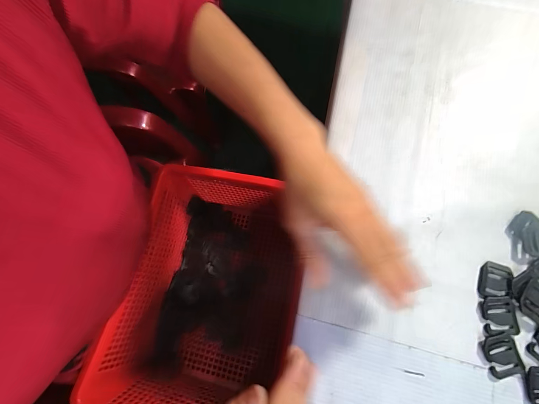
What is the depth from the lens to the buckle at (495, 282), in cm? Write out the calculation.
Edges: (493, 262), (493, 297)
Real size across the view ≈ 3.5 cm
Apparent size = 297 - 262 = 35 px
Focal length ≈ 280 px
Depth = focal length · real size / apparent size = 280 · 3.5 / 35 = 28.0 cm
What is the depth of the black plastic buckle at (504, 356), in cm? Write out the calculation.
Edges: (493, 335), (509, 377)
Real size across the view ≈ 4.1 cm
Apparent size = √((509 - 493)² + (377 - 335)²) = 45 px
Depth = focal length · real size / apparent size = 280 · 4.1 / 45 = 25.5 cm
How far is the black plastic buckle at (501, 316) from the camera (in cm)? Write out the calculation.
Edges: (480, 316), (516, 316)
Real size across the view ≈ 3.5 cm
Apparent size = 516 - 480 = 36 px
Depth = focal length · real size / apparent size = 280 · 3.5 / 36 = 27.2 cm
